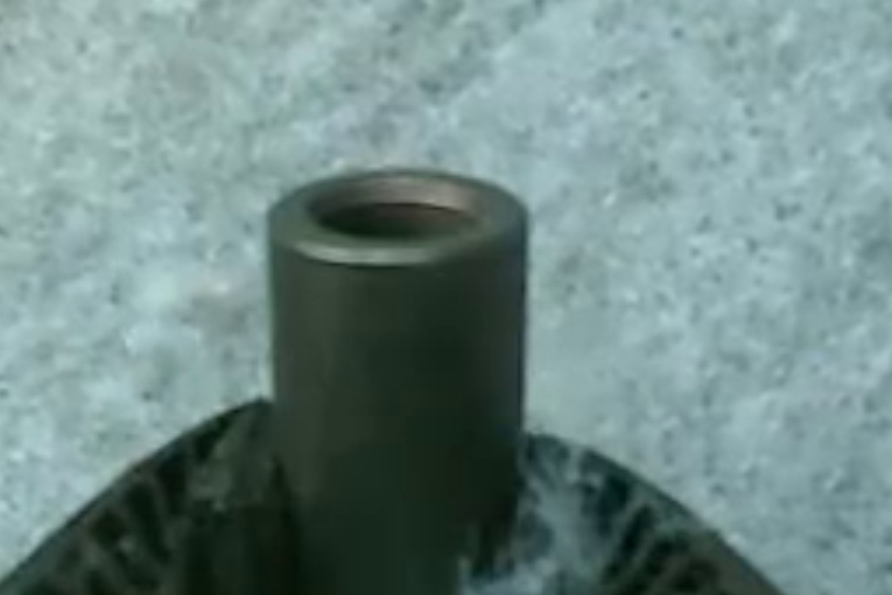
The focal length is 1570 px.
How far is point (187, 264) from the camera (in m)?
0.168
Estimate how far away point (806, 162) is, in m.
0.155
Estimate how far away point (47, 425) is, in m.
0.170
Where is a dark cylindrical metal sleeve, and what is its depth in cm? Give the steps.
Location: (397, 267)
Endpoints: (274, 437), (519, 437)
Size in pixels = 519 − 274 = 245 px
Physical size ≈ 1.7 cm
Distance = focal length × physical size / size in pixels = 1570 × 1.7 / 245 = 10.9 cm
